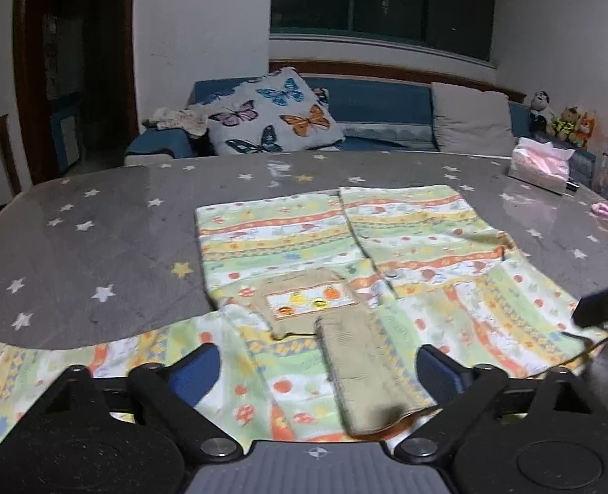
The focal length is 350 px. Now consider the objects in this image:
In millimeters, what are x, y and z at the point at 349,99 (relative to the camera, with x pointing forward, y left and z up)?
(1789, -247, 826)

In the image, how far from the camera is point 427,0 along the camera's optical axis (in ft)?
7.093

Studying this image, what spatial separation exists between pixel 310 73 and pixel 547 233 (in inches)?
73.39

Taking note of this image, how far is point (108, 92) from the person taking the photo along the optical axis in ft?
10.108

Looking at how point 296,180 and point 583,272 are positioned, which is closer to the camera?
point 583,272

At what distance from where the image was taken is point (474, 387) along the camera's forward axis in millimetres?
79

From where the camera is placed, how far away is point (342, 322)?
0.231 m

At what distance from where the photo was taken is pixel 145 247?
0.328m

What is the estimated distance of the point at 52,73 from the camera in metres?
2.557

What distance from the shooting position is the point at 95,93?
3.059 m

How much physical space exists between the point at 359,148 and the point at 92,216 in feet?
4.827

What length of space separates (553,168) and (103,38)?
413.7cm

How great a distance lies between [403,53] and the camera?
2.228m

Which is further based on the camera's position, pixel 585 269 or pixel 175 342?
pixel 585 269

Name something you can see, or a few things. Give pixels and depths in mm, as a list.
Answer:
- pink tissue pack (542, 164): 520 mm
- tan chest pocket (306, 300): 264 mm
- star-print table (85, 217): 388 mm

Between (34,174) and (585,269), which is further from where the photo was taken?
(34,174)

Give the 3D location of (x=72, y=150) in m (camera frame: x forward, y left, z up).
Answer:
(2.612, 2.176, 0.926)

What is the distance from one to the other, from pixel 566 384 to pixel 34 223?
56.4cm
